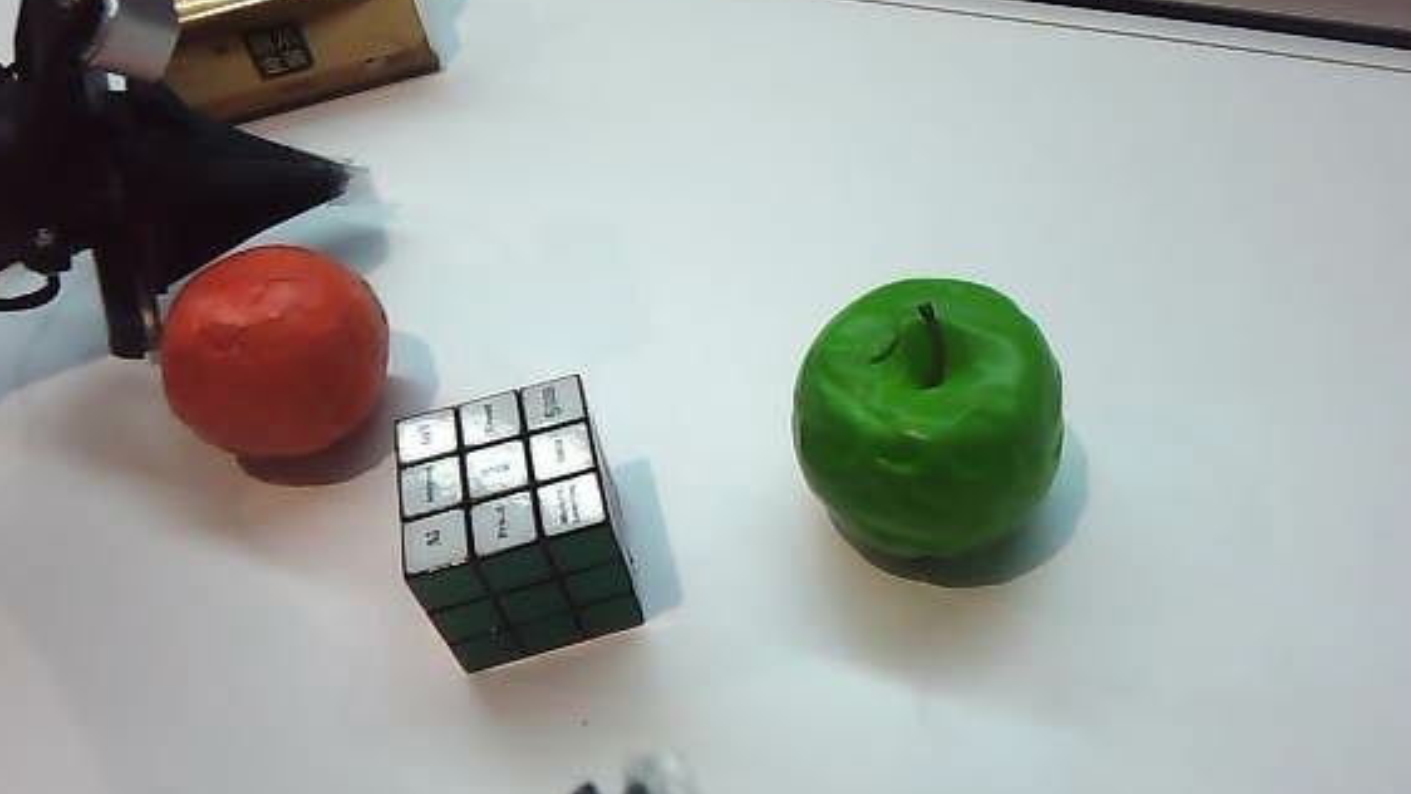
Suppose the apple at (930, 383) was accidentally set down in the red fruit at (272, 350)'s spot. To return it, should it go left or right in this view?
right
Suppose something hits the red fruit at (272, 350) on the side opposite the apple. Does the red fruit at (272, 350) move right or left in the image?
right
